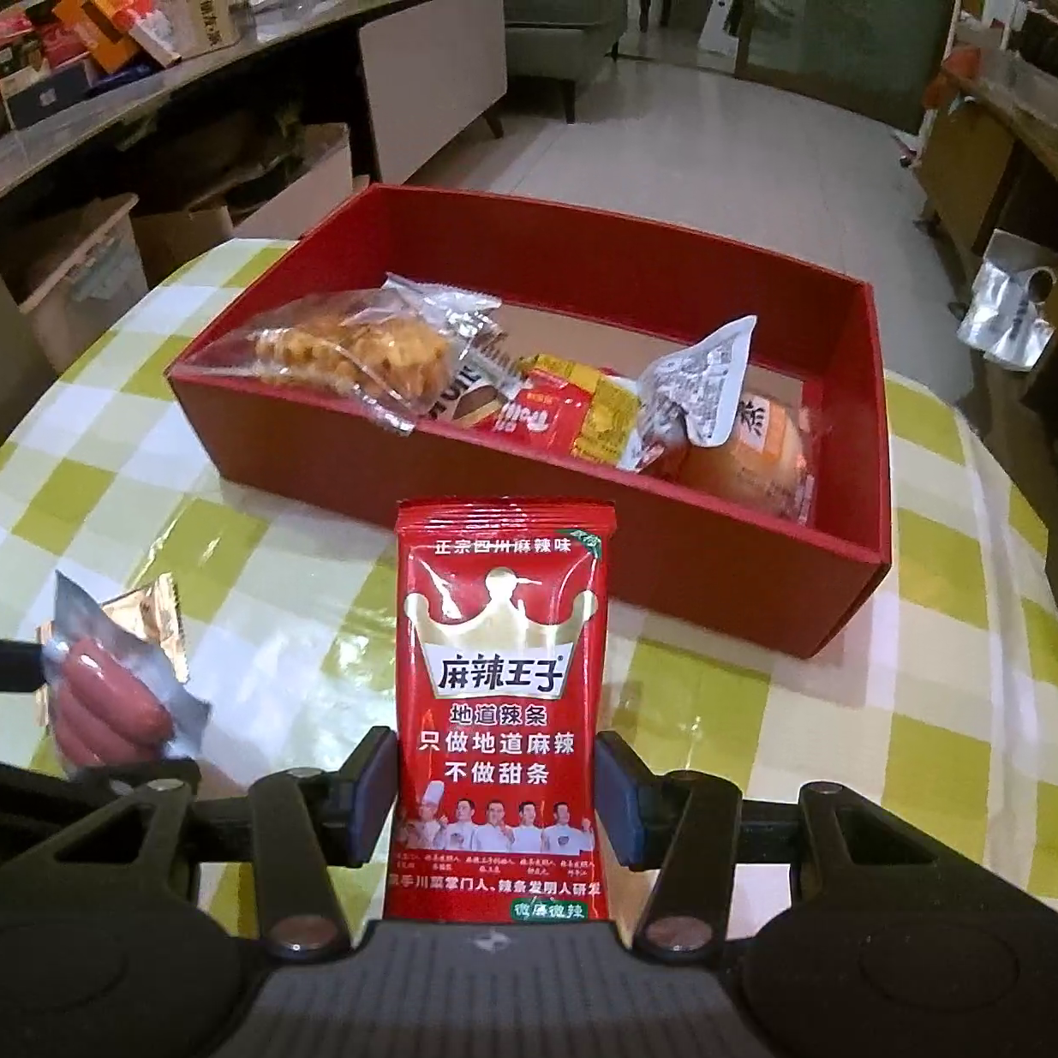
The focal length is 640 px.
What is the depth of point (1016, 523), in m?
0.30
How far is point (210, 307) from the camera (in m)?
0.38
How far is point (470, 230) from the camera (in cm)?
32.5
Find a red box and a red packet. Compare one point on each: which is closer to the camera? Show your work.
Red box: at (701, 558), depth ~ 20.8 cm
Red packet: at (501, 582), depth ~ 15.8 cm
Comparison: 15.8 < 20.8
Closer: red packet
